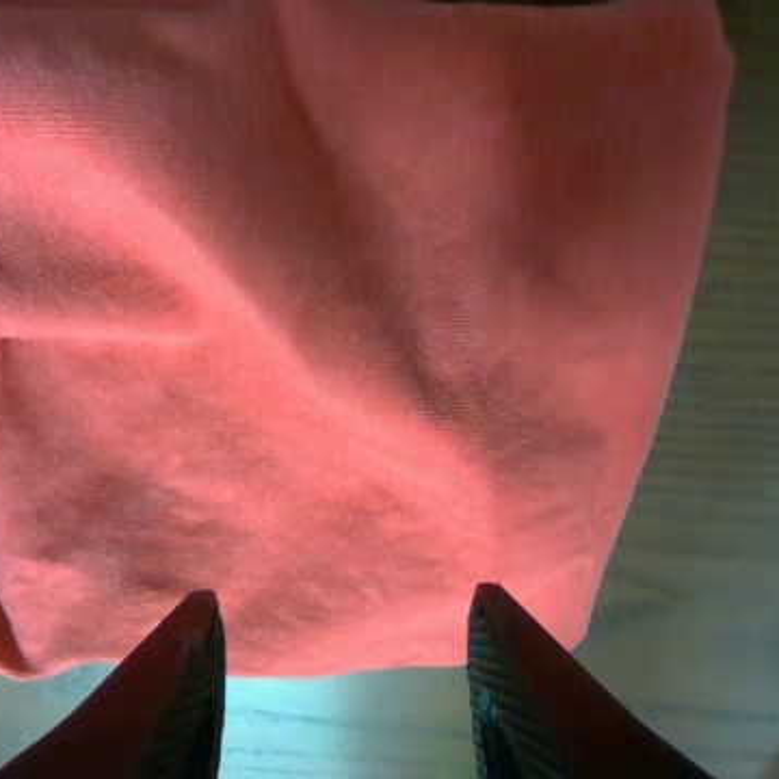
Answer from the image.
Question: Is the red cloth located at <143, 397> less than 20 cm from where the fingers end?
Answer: Yep

